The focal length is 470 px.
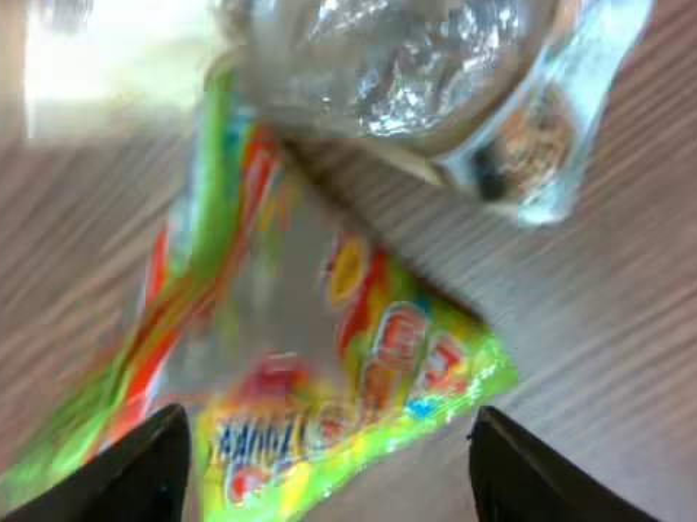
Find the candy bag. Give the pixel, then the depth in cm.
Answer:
(347,391), 19.5 cm

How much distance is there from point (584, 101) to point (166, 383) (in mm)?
206

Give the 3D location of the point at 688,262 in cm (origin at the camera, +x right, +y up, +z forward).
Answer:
(14.5, -0.1, 20.7)

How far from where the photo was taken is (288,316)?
20.2 cm

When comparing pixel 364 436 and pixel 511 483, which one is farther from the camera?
pixel 364 436

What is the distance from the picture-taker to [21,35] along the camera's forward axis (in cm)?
16.0

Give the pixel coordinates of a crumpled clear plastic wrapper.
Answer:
(405, 58)

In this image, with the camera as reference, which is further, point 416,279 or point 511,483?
point 416,279

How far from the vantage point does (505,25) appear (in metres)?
0.16

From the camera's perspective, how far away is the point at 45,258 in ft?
0.63

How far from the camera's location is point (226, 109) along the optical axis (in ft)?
0.56

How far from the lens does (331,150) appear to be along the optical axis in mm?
181

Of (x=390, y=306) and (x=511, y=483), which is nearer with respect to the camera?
(x=511, y=483)

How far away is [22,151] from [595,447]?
0.964 ft

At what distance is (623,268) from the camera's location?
0.21 metres

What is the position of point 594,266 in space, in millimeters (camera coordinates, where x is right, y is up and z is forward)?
(105, -2, 205)

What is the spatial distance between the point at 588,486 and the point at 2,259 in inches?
8.68

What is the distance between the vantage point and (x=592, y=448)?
0.800 ft

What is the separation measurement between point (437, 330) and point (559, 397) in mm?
83
